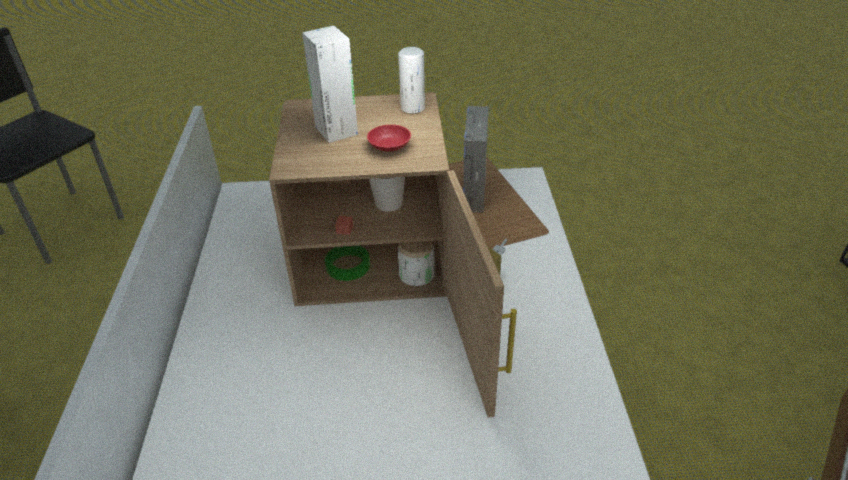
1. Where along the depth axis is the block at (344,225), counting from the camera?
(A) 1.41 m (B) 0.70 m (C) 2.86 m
A
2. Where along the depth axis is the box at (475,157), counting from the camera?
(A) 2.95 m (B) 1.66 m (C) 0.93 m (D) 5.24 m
B
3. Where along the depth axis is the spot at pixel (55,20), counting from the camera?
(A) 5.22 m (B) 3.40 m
A
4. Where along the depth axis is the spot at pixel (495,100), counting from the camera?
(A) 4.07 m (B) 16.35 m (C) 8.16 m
A
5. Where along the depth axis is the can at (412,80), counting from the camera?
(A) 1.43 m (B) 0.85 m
A
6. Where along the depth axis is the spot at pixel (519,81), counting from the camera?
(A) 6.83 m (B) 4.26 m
B
